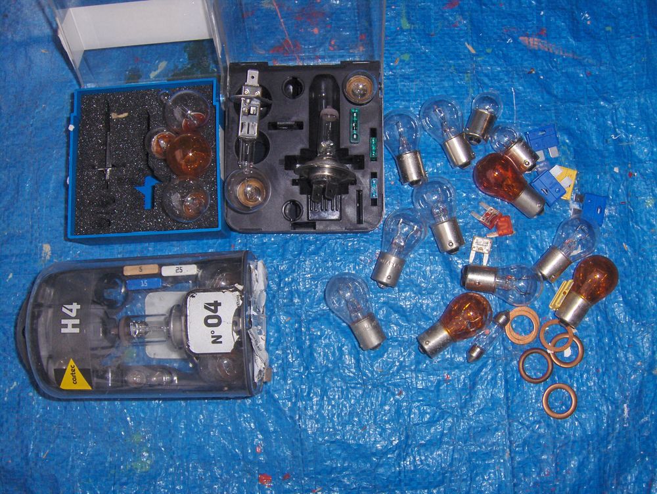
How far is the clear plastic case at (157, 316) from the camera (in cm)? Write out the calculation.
Edges: (15, 330), (266, 323)
Actual size: about 14.8 cm
Size in the image = sqrt((266 - 15)^2 + (330 - 323)^2) = 251 px
Focal length: about 660 px
Depth = focal length * actual size / size in the image = 660 * 14.8 / 251 = 38.9 cm
